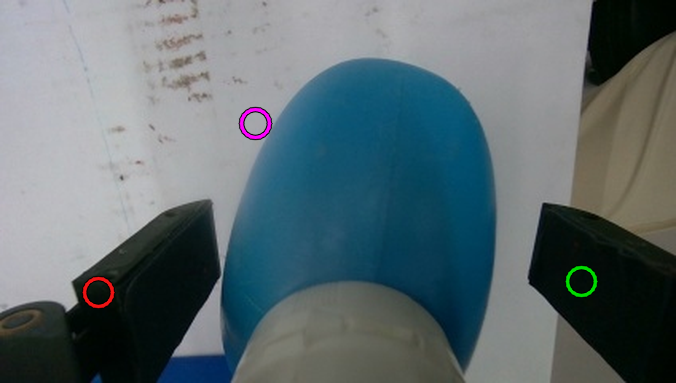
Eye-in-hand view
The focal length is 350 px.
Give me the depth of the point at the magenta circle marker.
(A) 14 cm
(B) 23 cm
B
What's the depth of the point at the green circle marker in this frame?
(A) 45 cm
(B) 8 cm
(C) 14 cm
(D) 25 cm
B
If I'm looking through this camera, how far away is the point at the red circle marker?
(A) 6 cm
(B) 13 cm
A
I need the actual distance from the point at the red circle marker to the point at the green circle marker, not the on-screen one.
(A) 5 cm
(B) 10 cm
B
